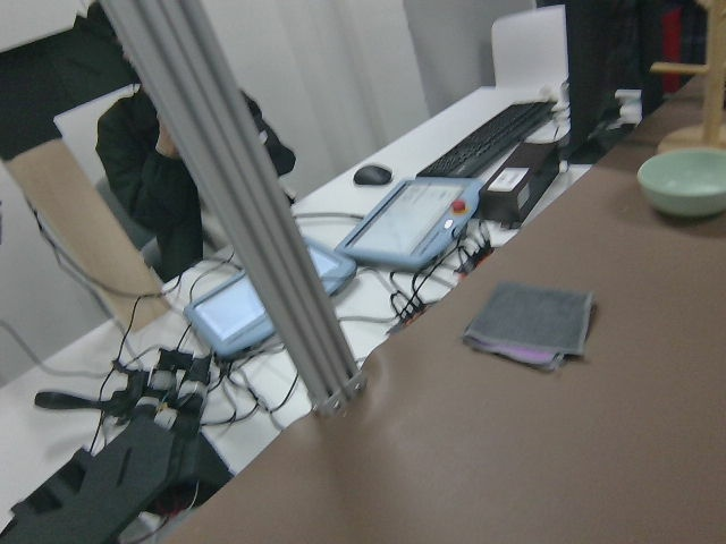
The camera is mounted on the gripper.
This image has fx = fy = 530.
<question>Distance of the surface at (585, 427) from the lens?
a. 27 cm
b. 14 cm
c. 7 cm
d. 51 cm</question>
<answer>d</answer>
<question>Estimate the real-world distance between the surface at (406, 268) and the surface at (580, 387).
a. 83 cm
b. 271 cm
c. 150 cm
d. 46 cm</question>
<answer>d</answer>
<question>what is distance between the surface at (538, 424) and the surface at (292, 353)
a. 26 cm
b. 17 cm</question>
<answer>a</answer>
